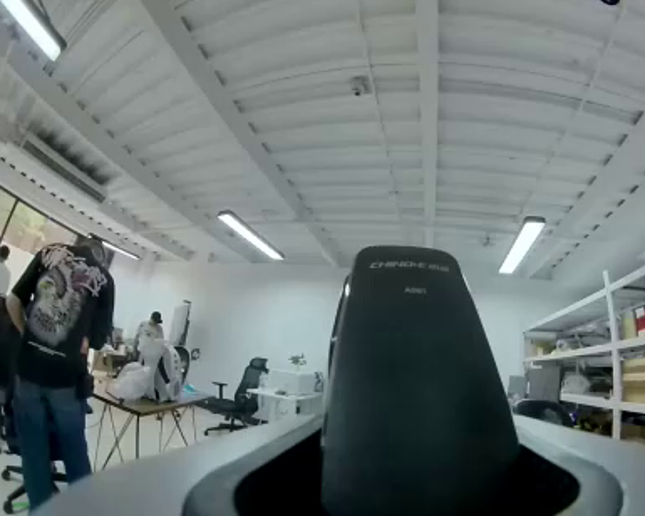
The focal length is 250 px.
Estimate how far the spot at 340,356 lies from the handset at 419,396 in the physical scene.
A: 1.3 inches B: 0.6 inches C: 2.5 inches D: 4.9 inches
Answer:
A
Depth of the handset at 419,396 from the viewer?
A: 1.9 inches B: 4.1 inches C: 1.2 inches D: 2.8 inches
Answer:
D
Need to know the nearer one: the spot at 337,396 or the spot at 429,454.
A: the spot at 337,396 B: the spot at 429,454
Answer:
B
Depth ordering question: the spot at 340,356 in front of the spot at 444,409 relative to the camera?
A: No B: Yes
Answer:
A
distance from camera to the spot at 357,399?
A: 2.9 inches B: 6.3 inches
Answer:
A
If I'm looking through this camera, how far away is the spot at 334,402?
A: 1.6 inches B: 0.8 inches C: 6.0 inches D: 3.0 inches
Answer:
D
